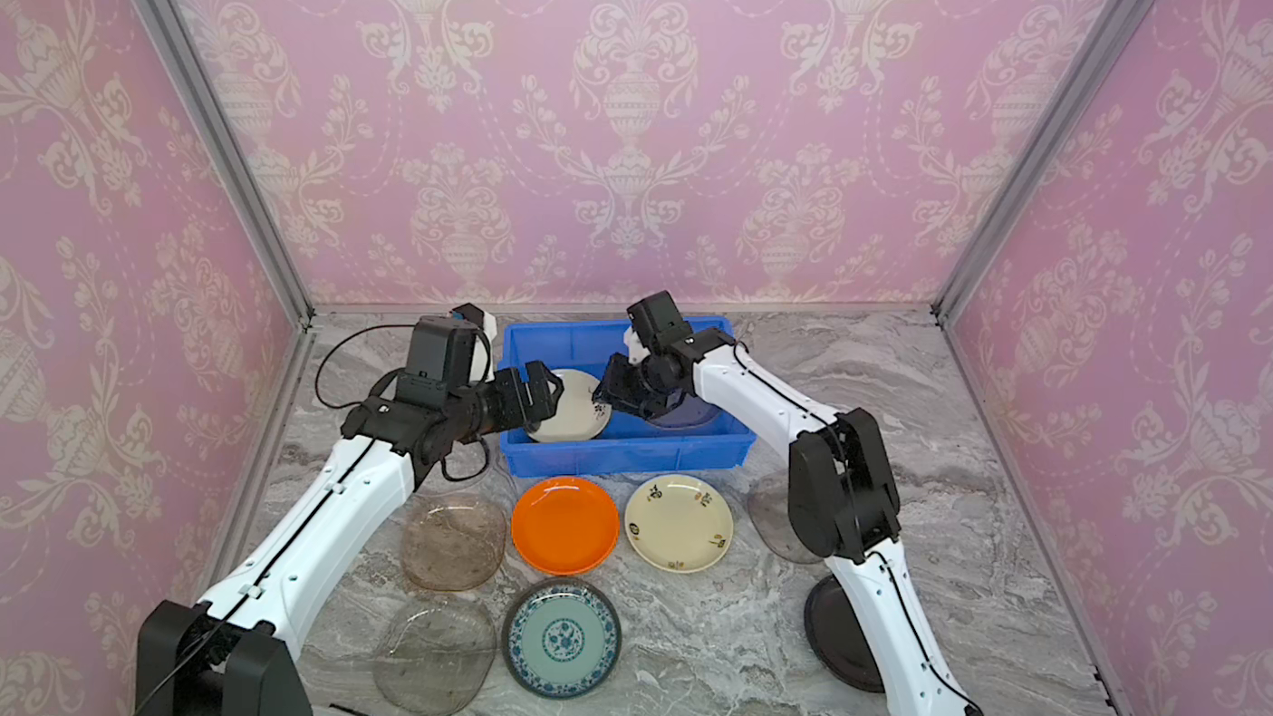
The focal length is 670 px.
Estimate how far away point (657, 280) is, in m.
1.227
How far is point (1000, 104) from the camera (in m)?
0.966
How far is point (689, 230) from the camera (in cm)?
113.8
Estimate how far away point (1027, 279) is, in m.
1.057
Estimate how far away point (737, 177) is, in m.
1.059
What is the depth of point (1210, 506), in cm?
75.1
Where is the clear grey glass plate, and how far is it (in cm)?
(429, 657), 84.8 cm
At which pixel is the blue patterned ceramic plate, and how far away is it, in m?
(562, 639), 0.858 m
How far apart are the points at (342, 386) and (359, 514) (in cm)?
65.4
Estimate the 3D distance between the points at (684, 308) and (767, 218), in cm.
22.9
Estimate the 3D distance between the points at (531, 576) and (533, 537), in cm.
5.3
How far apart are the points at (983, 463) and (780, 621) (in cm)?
42.5
